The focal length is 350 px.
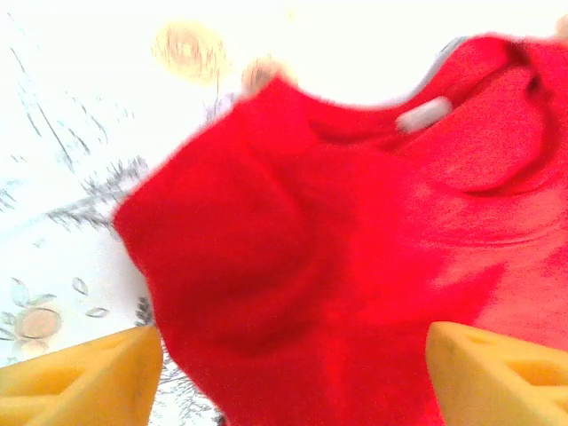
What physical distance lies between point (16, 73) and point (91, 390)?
0.442 ft

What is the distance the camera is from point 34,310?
0.126 metres

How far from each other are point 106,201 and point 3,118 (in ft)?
0.160

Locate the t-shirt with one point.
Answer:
[311,222]

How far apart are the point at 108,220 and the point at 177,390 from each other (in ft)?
0.242

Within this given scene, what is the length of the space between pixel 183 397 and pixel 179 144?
0.106m

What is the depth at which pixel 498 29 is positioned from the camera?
9.40 inches

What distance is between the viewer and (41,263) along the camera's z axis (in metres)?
0.129

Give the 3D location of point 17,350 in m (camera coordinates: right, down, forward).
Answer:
(-0.097, 0.049, 0.123)

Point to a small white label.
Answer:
[423, 113]

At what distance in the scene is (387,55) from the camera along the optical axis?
7.93 inches

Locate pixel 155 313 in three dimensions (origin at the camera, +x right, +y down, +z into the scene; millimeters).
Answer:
(-50, 38, 132)

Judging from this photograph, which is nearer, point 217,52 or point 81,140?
point 81,140

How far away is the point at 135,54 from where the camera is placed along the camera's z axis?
0.502 ft

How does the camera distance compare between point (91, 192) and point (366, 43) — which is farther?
point (366, 43)

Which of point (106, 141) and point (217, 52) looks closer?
point (106, 141)

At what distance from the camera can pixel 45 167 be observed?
13.5cm

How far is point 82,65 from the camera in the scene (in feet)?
0.475

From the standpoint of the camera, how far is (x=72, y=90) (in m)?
0.142
